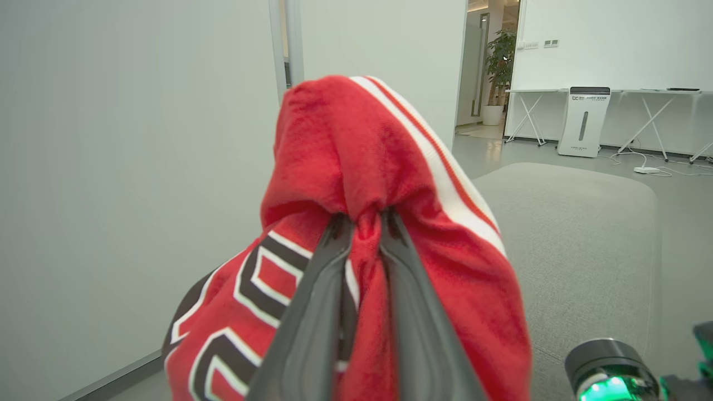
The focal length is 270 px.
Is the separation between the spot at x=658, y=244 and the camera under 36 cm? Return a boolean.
False

